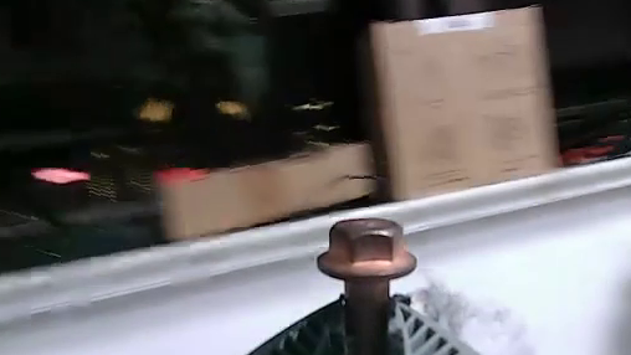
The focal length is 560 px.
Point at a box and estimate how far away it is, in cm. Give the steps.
Position in the image: (461, 96)
Edge pixels: (451, 16), (471, 186)
Span in the image = sqrt((471 - 451)^2 + (186 - 16)^2) = 171 px
Real span: about 18.6 cm
Depth = focal length * real span / span in the image = 560 * 18.6 / 171 = 60.9 cm
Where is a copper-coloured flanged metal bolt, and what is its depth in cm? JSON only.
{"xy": [367, 255], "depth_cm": 12.2}
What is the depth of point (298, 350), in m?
0.11
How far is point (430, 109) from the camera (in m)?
0.59
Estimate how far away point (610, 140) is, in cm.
79.8
